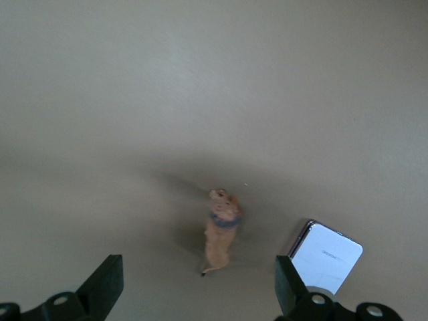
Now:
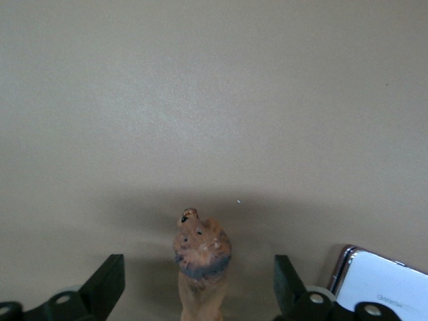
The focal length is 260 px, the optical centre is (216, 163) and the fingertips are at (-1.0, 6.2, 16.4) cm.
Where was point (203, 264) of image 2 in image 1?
[229, 220]
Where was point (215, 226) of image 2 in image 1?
[234, 200]
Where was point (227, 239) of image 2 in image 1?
[241, 208]
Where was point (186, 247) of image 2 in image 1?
[219, 210]
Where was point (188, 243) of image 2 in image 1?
[222, 208]
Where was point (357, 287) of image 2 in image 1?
[311, 245]
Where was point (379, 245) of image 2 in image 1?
[330, 221]
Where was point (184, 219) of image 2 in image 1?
[220, 195]
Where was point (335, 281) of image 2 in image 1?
[299, 240]
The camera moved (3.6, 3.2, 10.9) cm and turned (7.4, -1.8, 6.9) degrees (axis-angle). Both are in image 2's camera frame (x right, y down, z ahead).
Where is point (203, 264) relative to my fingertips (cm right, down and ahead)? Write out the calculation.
Same point in image 1: (229, 220)
Lens distortion: small
With the camera's turn undone = (229, 220) rotated by (-7.4, 1.8, -6.9) degrees = (247, 254)
Shift in x = 247 - 203 = 44 px
Pixels from centre = 247 - 216 = 31 px
Depth = (focal length * move right - pixels from centre * move ahead) / shift = (260 * 3.6 - 31 * 10.9) / 44 = (936 - 337.9) / 44 = 598.1 / 44 = 13.6 cm
Right of the camera = (x - centre x) * depth / focal length = (203 - 216) * 13.6 / 260 = -0.7 cm
Down from the camera = (y - centre y) * depth / focal length = (264 - 163) * 13.6 / 260 = 5.3 cm
Offset = (right, down, depth) - fingertips = (-0.7, 5.3, 13.6) - (-1.0, 6.2, 16.4) = (0.3, -0.9, -2.8) cm
Between the fingers? maybe
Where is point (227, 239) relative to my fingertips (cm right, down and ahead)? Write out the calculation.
Same point in image 1: (241, 208)
Lens distortion: small
With the camera's turn undone = (241, 208) rotated by (-7.4, 1.8, -6.9) degrees = (258, 240)
Shift in x = 258 - 227 = 31 px
Pixels from centre = 258 - 216 = 42 px
Depth = (focal length * move right - pixels from centre * move ahead) / shift = (260 * 3.6 - 42 * 10.9) / 31 = (936 - 457.8) / 31 = 478.2 / 31 = 15.4 cm
Right of the camera = (x - centre x) * depth / focal length = (227 - 216) * 15.4 / 260 = 0.7 cm
Down from the camera = (y - centre y) * depth / focal length = (239 - 163) * 15.4 / 260 = 4.5 cm
Offset = (right, down, depth) - fingertips = (0.7, 4.5, 15.4) - (-1.0, 6.2, 16.4) = (1.7, -1.7, -1.0) cm
Between the fingers? maybe
